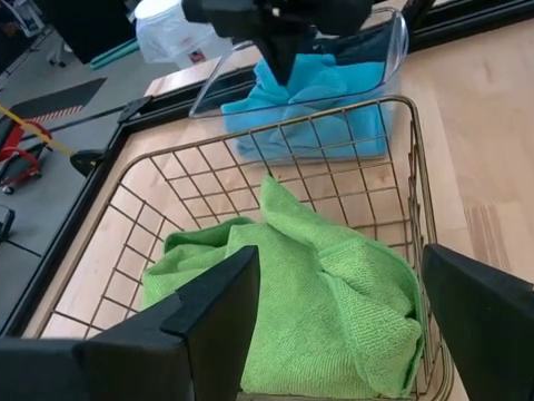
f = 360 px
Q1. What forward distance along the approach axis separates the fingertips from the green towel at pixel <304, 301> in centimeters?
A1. ~14.8 cm.

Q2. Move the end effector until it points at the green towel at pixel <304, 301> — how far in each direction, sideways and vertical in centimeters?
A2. Left by 1.3 cm / down by 11.6 cm.

